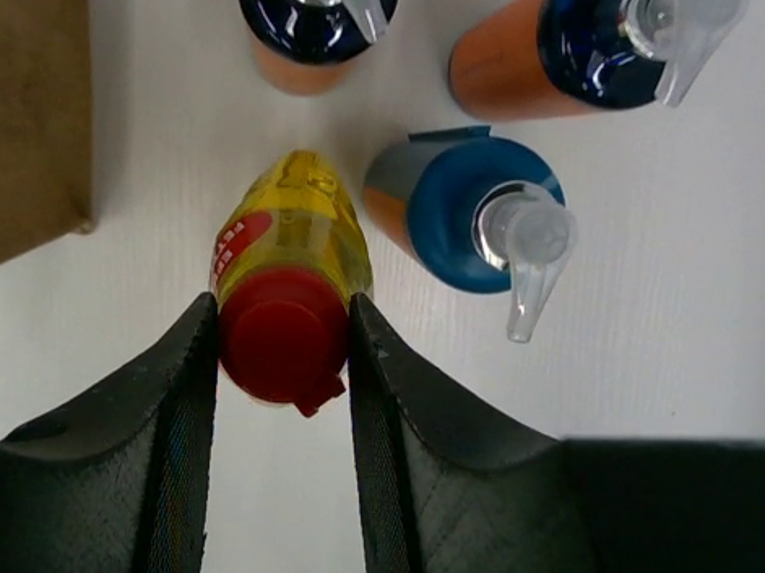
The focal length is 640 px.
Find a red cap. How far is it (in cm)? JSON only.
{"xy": [285, 317], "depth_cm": 12.8}
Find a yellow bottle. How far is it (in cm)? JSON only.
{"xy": [291, 255], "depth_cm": 14.6}
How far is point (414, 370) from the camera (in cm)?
9.8
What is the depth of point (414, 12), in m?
0.34
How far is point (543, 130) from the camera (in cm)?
35.1
